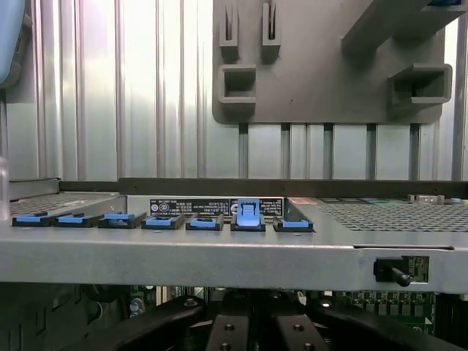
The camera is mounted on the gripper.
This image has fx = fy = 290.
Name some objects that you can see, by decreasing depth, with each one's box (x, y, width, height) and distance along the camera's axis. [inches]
1. gray plastic tool holder: [213, 0, 255, 124]; 10.3 in
2. green circuit board: [333, 291, 102, 44]; 9.9 in
3. gray plastic tool holder: [388, 64, 64, 53]; 9.7 in
4. blue plastic object: [236, 199, 24, 28]; 5.6 in
5. blue plastic object: [104, 213, 31, 8]; 5.2 in
6. blue plastic object: [15, 214, 33, 9]; 5.2 in
7. blue latch clip: [12, 212, 44, 15]; 5.2 in
8. blue latch clip: [98, 212, 48, 17]; 5.1 in
9. blue plastic object: [57, 215, 27, 9]; 5.1 in
10. blue plastic object: [146, 216, 27, 11]; 5.1 in
11. blue latch clip: [142, 214, 43, 16]; 5.1 in
12. blue latch clip: [273, 217, 41, 16]; 5.1 in
13. blue latch clip: [186, 214, 38, 17]; 5.1 in
14. blue plastic object: [190, 218, 26, 10]; 5.1 in
15. blue plastic object: [281, 219, 28, 9]; 5.0 in
16. metal server chassis: [0, 205, 468, 88]; 4.1 in
17. black toggle switch: [374, 257, 38, 30]; 4.1 in

